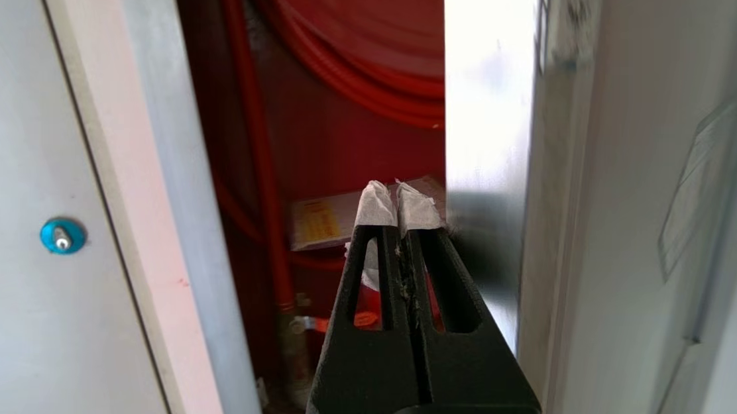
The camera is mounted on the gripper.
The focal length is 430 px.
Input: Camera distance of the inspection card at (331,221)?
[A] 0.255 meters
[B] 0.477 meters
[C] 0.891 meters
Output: B
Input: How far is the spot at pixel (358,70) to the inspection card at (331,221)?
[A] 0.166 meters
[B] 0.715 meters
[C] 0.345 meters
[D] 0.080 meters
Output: A
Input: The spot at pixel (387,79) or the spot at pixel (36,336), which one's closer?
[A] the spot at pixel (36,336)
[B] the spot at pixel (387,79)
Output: B
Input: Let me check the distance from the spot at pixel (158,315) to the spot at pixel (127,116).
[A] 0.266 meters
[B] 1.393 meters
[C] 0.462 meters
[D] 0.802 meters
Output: A
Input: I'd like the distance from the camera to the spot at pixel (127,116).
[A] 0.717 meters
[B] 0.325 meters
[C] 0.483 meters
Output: C
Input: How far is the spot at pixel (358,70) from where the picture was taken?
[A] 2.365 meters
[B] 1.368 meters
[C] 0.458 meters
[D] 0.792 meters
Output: C
